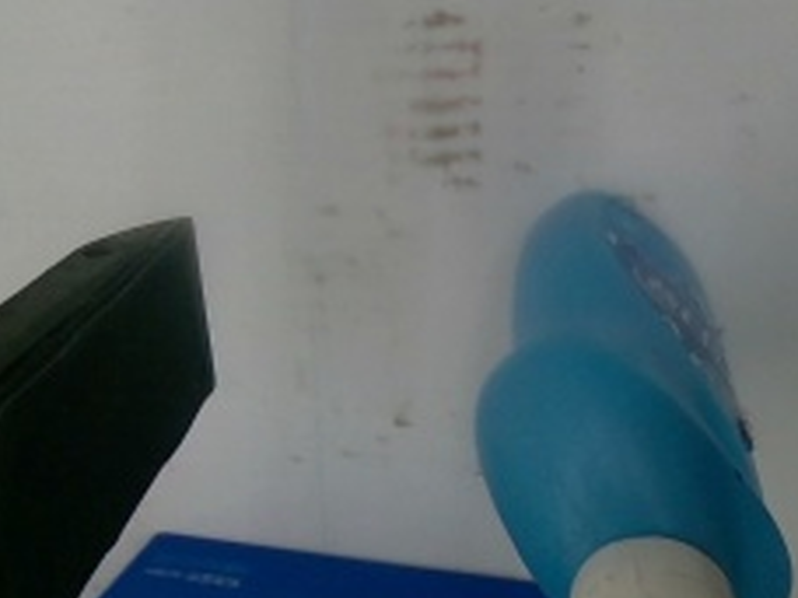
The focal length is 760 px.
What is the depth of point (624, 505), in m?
0.153
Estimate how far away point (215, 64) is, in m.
0.319
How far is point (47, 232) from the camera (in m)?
0.349
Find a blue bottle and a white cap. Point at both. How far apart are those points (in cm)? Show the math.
Blue bottle: at (614, 435), depth ≈ 16.1 cm
White cap: at (649, 571), depth ≈ 14.1 cm
Offset in the image plane ≈ 2.0 cm
Depth offset = 16.1 - 14.1 = 2.0 cm
Total distance = √(offset in the image plane² + depth offset²) = √(2.0² + 2.0²) = 2.8 cm
